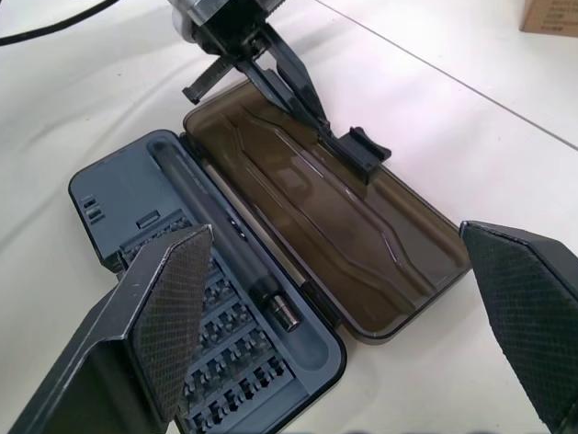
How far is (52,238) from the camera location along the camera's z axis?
0.763 ft

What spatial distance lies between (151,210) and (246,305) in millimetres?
86

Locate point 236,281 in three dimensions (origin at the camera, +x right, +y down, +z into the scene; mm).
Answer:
(-28, 35, 194)

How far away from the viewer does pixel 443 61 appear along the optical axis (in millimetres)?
298

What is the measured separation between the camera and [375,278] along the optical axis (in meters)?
0.194

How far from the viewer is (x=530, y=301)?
0.239 ft

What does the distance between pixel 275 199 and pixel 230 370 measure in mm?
103

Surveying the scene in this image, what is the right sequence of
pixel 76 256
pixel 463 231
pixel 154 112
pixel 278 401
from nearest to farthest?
pixel 463 231
pixel 278 401
pixel 76 256
pixel 154 112

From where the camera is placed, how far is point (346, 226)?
0.694 ft

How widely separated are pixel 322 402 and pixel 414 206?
0.119 metres

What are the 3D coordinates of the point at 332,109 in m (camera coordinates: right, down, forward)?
(0.032, -0.080, 0.272)

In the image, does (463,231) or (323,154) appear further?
(323,154)

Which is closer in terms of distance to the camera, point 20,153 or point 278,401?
point 278,401

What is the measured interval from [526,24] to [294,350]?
0.325 metres

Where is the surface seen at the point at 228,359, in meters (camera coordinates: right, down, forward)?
(-0.029, 0.069, 0.174)

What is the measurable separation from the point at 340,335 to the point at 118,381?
0.140m

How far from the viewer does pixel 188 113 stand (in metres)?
0.272

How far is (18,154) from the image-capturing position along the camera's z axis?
0.280 m

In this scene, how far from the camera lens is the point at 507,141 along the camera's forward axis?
0.805 feet

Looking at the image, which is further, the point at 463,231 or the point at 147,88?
the point at 147,88

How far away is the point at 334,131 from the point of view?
0.853 feet

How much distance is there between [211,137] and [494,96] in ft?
0.696

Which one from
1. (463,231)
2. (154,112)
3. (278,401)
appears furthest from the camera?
(154,112)
